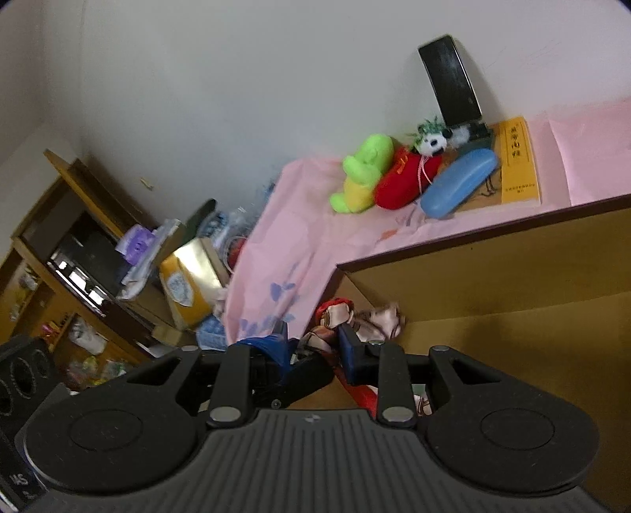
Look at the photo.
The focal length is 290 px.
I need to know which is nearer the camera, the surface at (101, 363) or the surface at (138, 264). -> surface at (138, 264)
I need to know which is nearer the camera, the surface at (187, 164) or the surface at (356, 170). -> surface at (356, 170)
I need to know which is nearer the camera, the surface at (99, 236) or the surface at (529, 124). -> surface at (529, 124)
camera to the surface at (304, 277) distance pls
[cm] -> 53.2
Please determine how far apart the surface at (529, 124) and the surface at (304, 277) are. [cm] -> 50.1
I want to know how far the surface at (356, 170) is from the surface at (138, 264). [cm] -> 87.1
